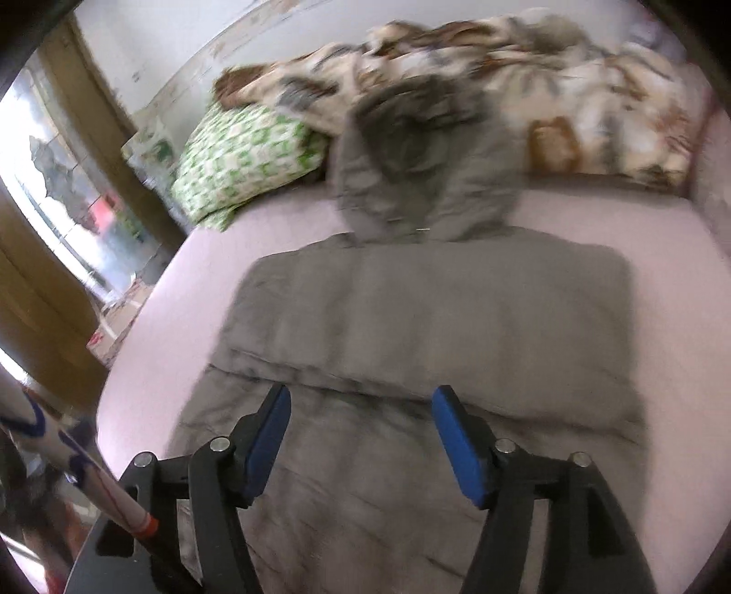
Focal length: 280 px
Range to the grey padded hooded coat seen at (411, 347)? Answer in cm. No need to be exact. Tell me briefly.
About 22cm from the camera.
How much distance lies between the surface at (487, 458) and the grey padded hooded coat seen at (411, 347), point to point? Answer in cm. No need to be exact. Tell me briefly.
Around 15cm.
From where this photo was taken, how far away is the surface at (473, 531)? Answer in cm. No need to be exact. Tell me briefly.
Close to 15cm.
How much distance separates the camera from the surface at (487, 458)? Answer in cm. No need to be exact. Tell me briefly.
It's about 7cm away.
What depth would a depth sensor at the camera report for the surface at (245, 475)? Answer in cm. No need to be exact. Tell me briefly.
Estimated at 6cm.
Relative to the camera, is the surface at (526, 358) nearer than the surface at (489, 113)?
Yes.
Is the surface at (387, 480) at less than 29cm from the camera?
Yes.
What's the camera's distance to the surface at (399, 209)? Answer in cm. No need to be exact. Tell me briefly.
Around 37cm.
